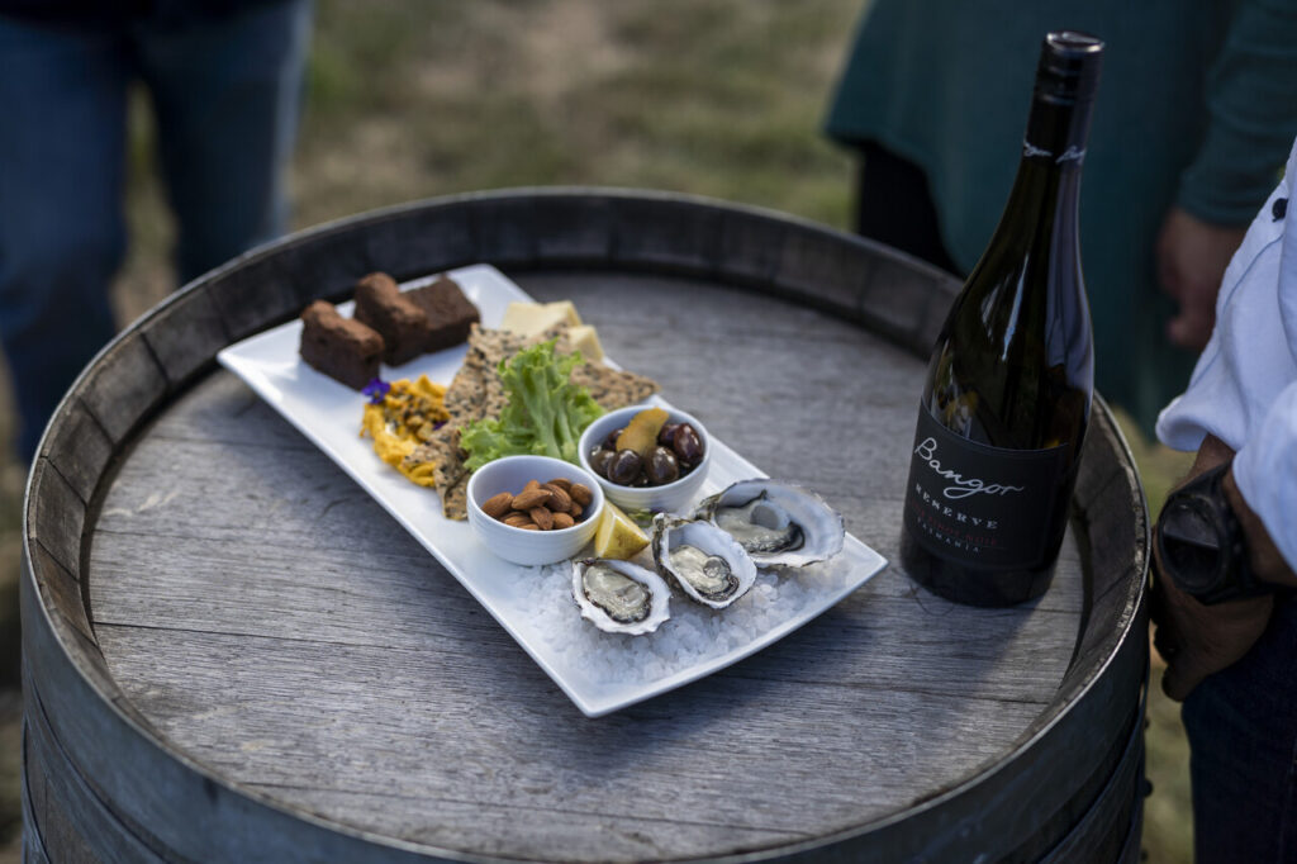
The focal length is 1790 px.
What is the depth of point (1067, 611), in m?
0.908
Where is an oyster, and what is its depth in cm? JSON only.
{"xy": [775, 522], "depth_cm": 91.7}
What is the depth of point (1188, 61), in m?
1.180
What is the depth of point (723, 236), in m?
1.169
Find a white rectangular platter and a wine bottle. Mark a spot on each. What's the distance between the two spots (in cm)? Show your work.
White rectangular platter: at (545, 587), depth ≈ 88.7 cm
Wine bottle: at (1011, 371), depth ≈ 90.9 cm
Difference in the image plane ≈ 25.9 cm
Depth difference = 90.9 − 88.7 = 2.2 cm
Distance = √(difference in the image plane² + depth difference²) = √(25.9² + 2.2²) = 26.0 cm
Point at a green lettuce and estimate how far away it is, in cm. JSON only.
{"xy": [535, 411], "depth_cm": 97.4}
